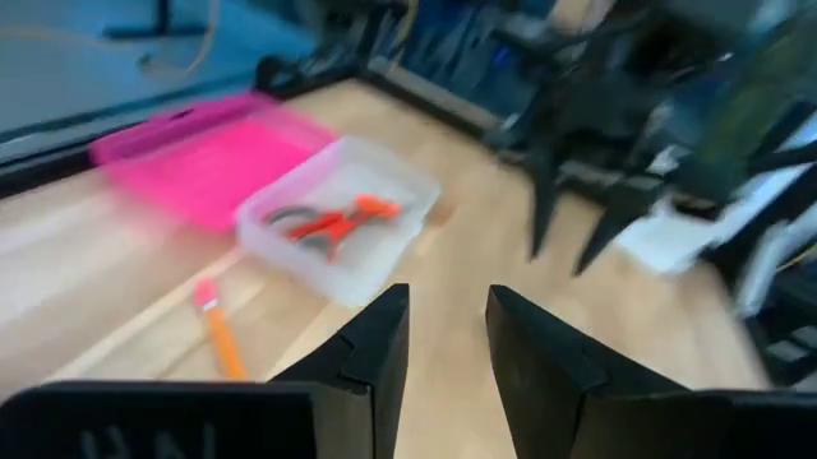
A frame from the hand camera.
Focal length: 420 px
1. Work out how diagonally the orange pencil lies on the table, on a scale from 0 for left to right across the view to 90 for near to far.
57 deg.
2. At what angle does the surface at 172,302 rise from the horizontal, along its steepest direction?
0 deg.
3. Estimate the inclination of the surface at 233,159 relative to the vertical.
90 deg.
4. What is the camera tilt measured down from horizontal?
35 deg.
